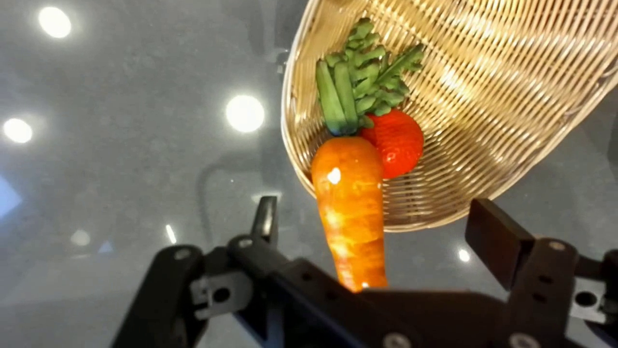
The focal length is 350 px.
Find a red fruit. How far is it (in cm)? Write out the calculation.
Position in the image: (396, 133)
Opposite edges: (382, 116), (411, 170)
Apparent size = sqrt((411 - 382)^2 + (170 - 116)^2) = 61 px
Actual size: about 3.9 cm
Depth = focal length * actual size / apparent size = 350 * 3.9 / 61 = 22.4 cm
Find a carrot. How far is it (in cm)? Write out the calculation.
Position in the image: (346, 165)
Opposite edges: (320, 215), (382, 212)
Apparent size = sqrt((382 - 320)^2 + (215 - 212)^2) = 62 px
Actual size: about 3.6 cm
Depth = focal length * actual size / apparent size = 350 * 3.6 / 62 = 20.3 cm
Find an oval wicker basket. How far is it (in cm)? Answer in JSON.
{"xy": [518, 75], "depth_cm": 22.6}
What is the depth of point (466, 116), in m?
0.25
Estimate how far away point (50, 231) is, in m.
0.31
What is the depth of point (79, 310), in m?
0.35
